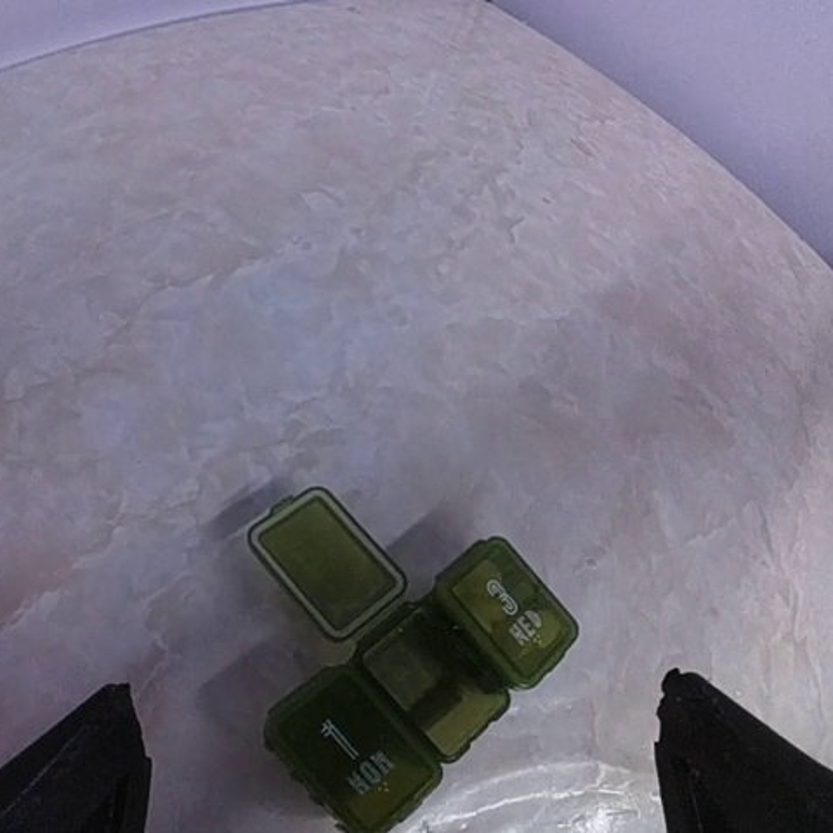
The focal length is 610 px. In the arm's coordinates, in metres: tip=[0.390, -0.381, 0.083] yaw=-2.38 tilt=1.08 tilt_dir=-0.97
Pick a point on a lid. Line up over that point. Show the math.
Lid: at (314, 547)
Going straight down, the gripper lands at: (343, 740)
Gap right in the image ≈ -0.008 m
Gap up in the image ≈ 0.053 m
Image right, in the arm's axes = (cos(yaw), sin(yaw)) = (cos(-2.38), sin(-2.38)) = (-0.724, -0.690)
Image up, in the arm's axes = (-sin(yaw), cos(yaw)) = (0.690, -0.724)
Move = gap right · image right + gap up · image up = -0.008 · (-0.724, -0.690) + 0.053 · (0.690, -0.724) = (0.042, -0.033) m
Target = tip + move = (0.390, -0.381) + (0.042, -0.033) = (0.432, -0.414) m
Distance to move = √(0.042² + (-0.033)²) = 0.053 m
Lined up to begin with (within 0.02 m)? 0.053 ≥ 0.02, so no
